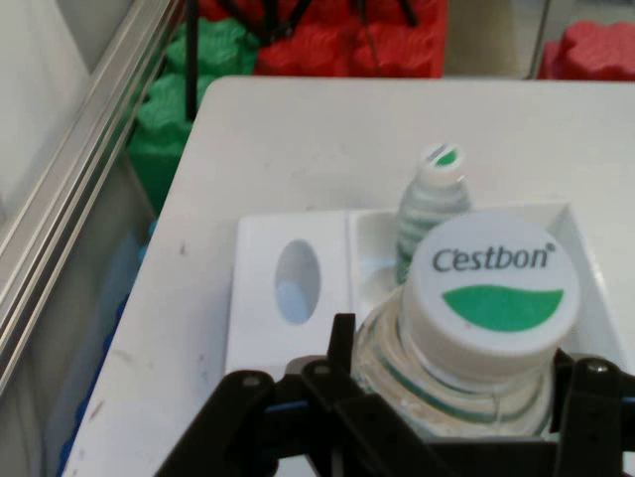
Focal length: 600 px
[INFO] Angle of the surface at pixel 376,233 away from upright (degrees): 2
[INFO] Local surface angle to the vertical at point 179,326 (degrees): 90
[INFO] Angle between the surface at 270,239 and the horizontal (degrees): 2
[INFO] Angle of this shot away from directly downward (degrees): 38
